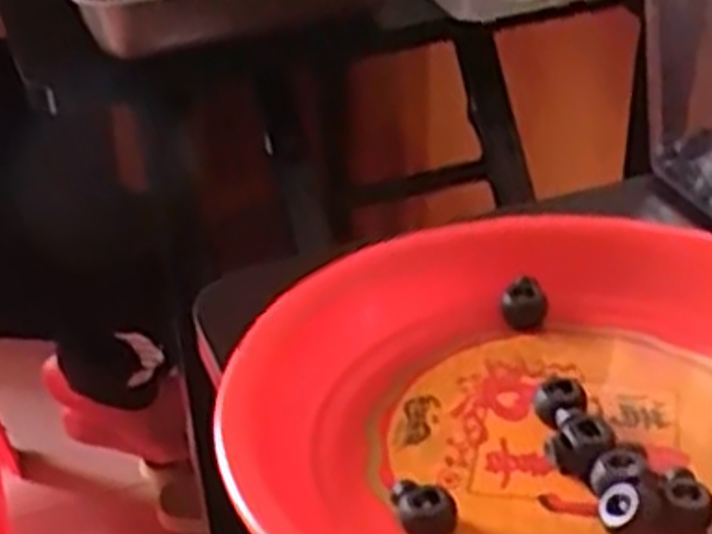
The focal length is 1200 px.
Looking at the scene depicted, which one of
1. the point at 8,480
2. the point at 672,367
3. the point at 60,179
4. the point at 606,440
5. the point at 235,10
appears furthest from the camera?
the point at 8,480

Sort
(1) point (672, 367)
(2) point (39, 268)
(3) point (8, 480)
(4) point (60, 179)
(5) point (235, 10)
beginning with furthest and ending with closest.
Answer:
(3) point (8, 480)
(2) point (39, 268)
(4) point (60, 179)
(5) point (235, 10)
(1) point (672, 367)

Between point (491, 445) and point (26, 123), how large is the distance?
1.692ft

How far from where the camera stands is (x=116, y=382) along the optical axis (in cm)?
117.1

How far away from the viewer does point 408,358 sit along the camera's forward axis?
1.466ft

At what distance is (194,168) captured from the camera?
882mm

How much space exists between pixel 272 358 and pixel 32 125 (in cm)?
45.7

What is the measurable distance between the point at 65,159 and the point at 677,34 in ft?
1.401

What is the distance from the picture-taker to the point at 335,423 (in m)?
0.410

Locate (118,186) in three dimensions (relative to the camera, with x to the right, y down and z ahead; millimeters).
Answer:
(-178, -59, 900)

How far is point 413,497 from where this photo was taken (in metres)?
0.365

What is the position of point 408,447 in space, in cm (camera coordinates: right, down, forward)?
(1.8, 6.1, 40.2)

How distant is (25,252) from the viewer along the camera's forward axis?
950 mm

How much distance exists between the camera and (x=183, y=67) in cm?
72.0

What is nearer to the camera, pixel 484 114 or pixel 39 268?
pixel 484 114

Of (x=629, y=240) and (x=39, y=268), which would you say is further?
(x=39, y=268)

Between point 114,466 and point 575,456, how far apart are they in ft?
3.782

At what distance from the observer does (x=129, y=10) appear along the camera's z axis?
0.667m

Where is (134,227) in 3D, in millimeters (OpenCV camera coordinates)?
(-174, -30, 944)

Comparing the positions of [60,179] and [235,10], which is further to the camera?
[60,179]

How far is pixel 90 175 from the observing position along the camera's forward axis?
2.904 ft

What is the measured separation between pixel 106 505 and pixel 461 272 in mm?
1047

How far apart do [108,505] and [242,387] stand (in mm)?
1076
